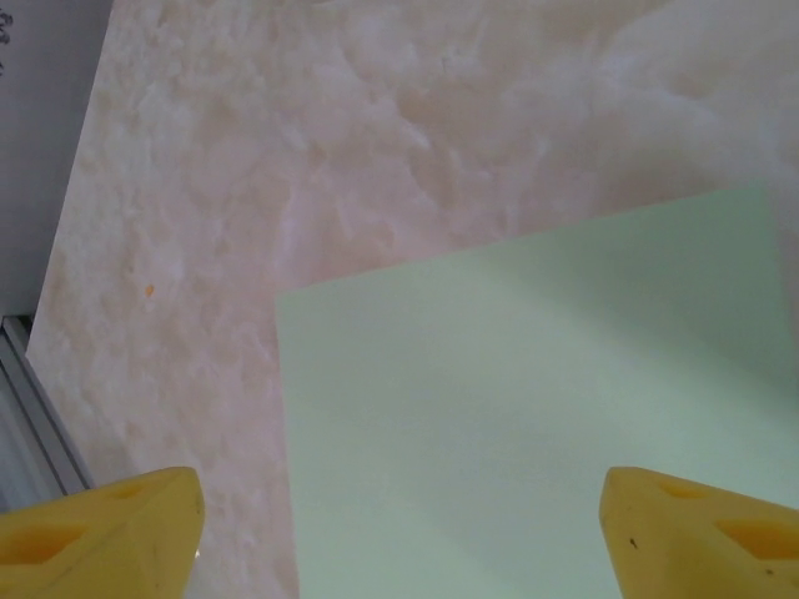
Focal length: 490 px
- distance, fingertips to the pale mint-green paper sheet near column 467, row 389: 8.2 cm
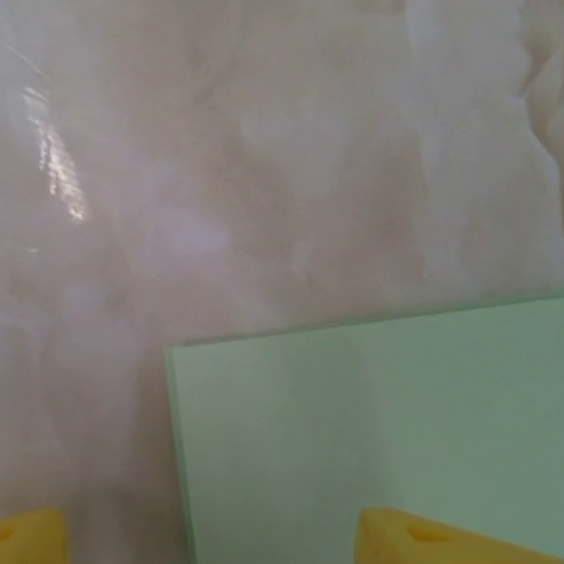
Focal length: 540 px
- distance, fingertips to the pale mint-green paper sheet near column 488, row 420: 7.5 cm
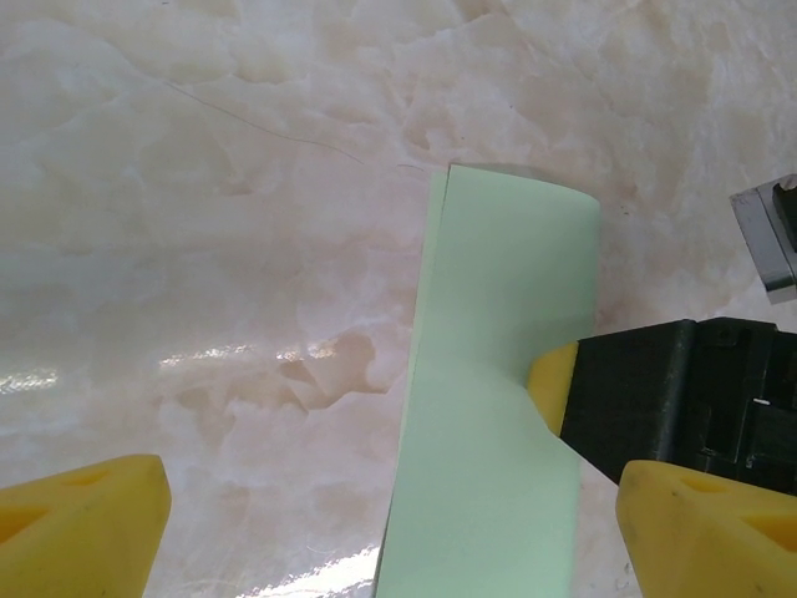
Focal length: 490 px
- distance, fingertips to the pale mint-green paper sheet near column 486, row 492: 14.7 cm
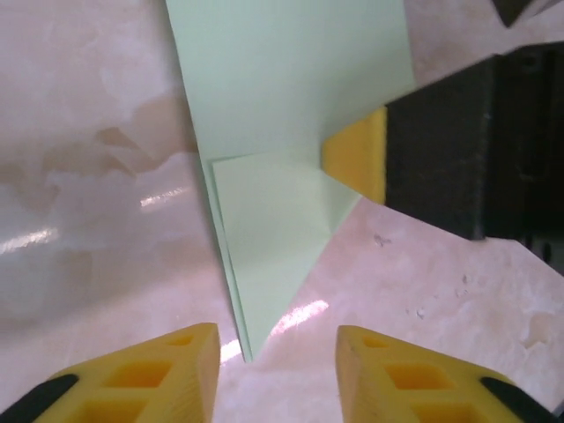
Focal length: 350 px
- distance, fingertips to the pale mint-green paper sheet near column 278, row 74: 12.0 cm
